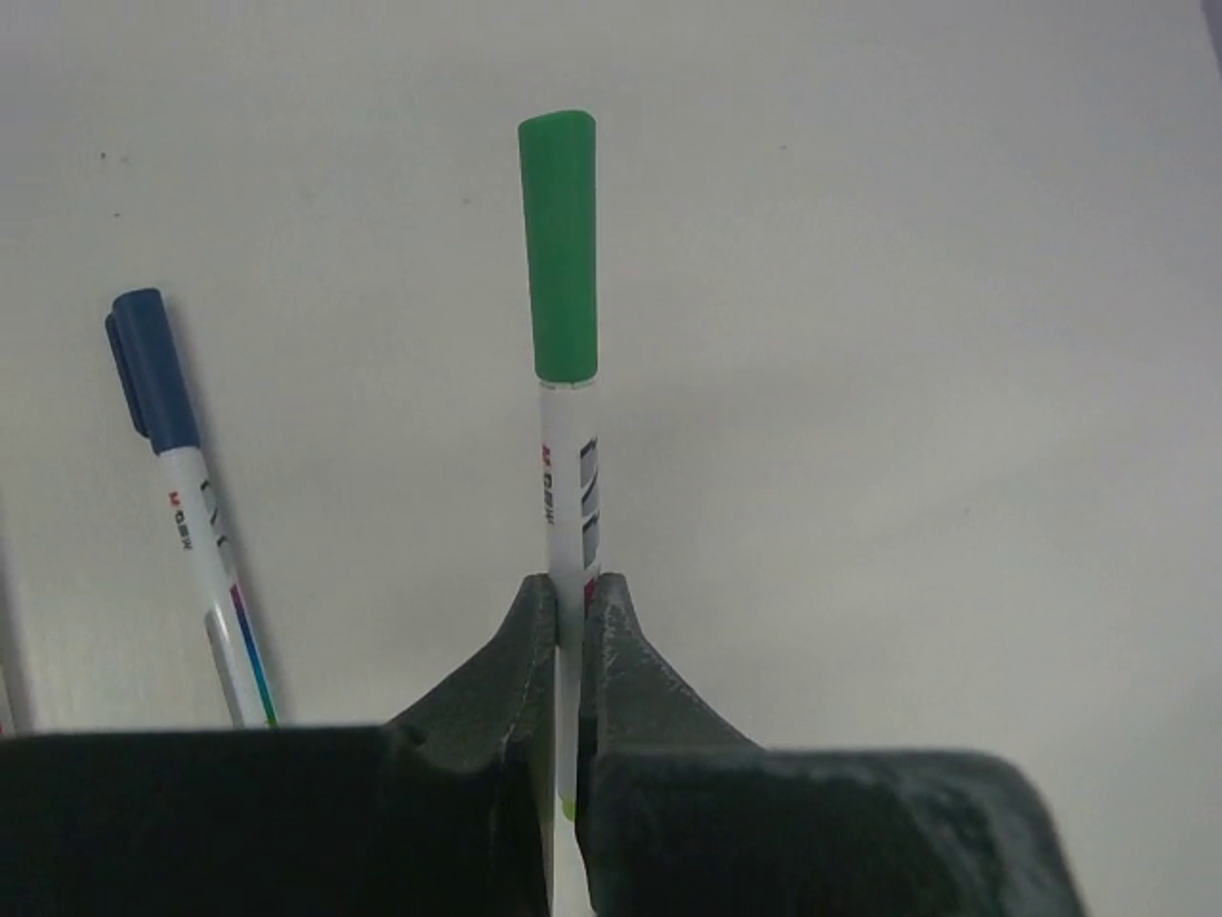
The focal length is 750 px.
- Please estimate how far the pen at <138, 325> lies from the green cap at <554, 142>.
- It comes to 134 mm.
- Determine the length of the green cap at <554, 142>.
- around 41 mm
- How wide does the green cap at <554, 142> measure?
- 11 mm or so.
